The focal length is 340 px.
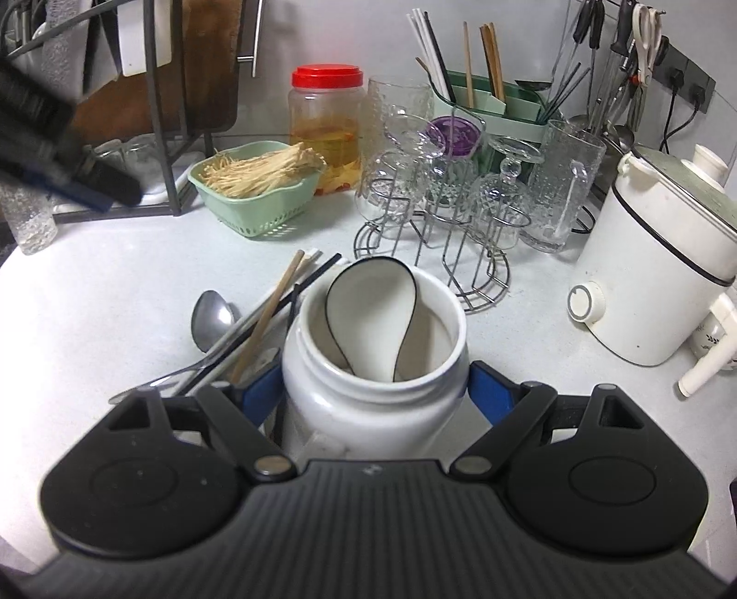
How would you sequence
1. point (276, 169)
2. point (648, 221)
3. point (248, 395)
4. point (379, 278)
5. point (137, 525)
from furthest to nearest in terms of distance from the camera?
point (276, 169) > point (648, 221) > point (379, 278) > point (248, 395) > point (137, 525)

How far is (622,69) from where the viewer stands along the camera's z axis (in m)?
0.302

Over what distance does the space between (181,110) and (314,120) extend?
0.600ft

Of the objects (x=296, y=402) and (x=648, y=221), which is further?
(x=648, y=221)

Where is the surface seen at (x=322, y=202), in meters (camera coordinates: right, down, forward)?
(-0.064, -0.105, 0.428)

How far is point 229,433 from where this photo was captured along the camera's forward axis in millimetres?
64

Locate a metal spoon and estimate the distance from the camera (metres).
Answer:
(212,317), 0.268 metres

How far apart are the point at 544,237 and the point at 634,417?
0.349 m

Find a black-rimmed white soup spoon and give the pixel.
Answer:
(373, 317)

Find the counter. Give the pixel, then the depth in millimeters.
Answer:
(92, 314), 258 millimeters

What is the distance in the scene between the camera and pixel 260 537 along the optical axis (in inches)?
1.47

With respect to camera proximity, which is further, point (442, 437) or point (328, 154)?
point (328, 154)

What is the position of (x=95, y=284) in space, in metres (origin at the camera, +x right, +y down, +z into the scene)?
(-0.306, 0.001, 0.286)

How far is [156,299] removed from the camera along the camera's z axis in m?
0.284

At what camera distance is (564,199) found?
316 millimetres

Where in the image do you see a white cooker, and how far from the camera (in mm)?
[663,267], 208 mm

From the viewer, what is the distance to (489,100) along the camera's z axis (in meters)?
0.383

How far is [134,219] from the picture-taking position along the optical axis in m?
0.375

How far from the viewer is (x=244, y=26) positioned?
33.3 cm

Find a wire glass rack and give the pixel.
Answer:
(441, 257)

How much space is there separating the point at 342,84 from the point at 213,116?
177 mm

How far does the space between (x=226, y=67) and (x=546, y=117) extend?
435 millimetres

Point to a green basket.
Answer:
(258, 194)
